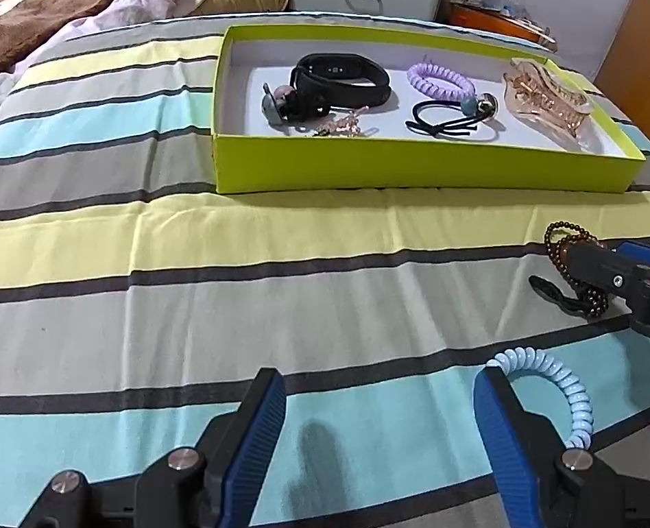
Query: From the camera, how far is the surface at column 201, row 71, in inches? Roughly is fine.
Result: 11
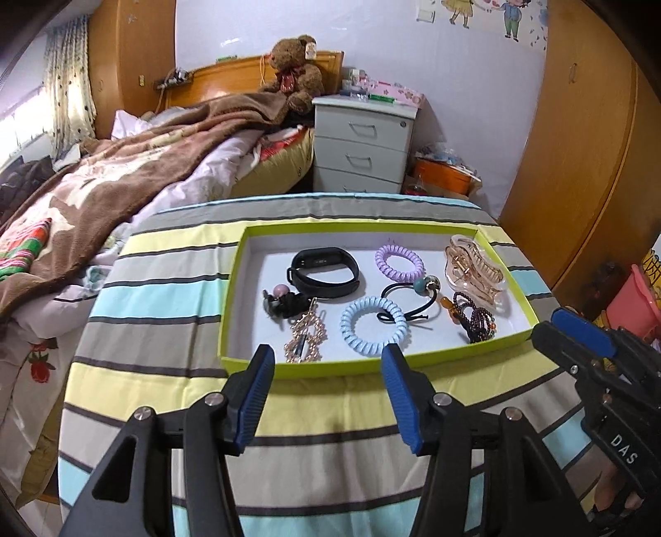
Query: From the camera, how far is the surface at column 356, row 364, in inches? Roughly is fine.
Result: 6
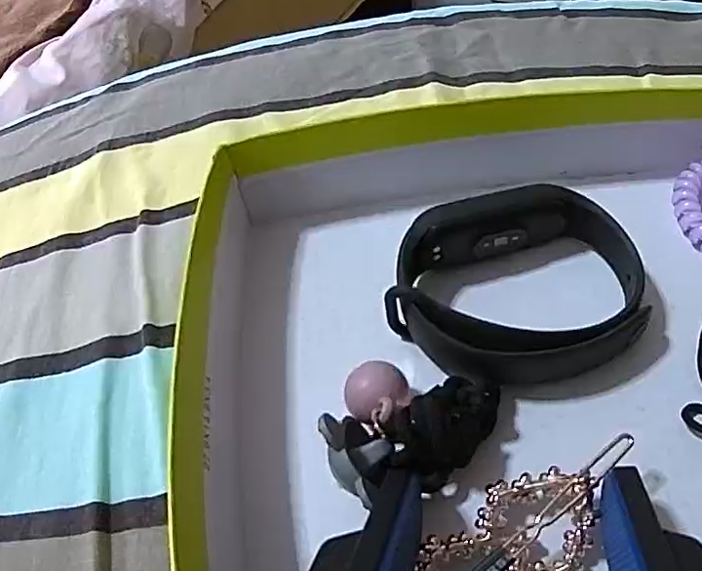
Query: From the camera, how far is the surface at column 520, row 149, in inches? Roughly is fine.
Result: 7
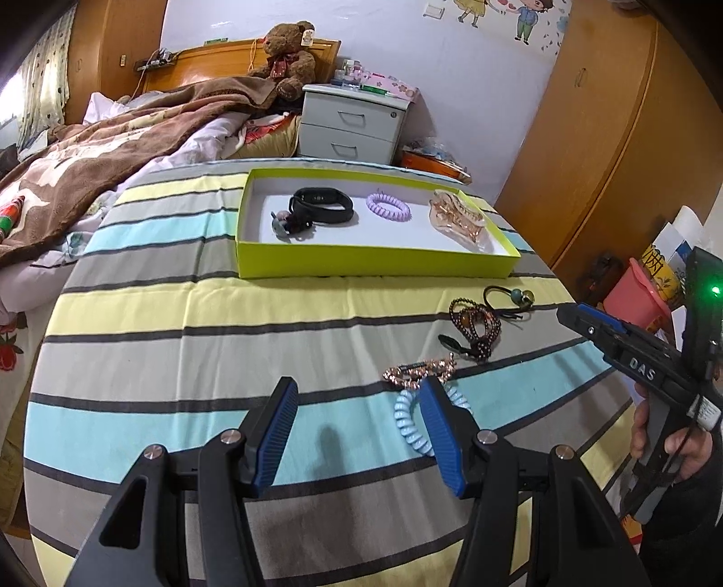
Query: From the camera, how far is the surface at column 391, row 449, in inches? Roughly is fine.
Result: 6
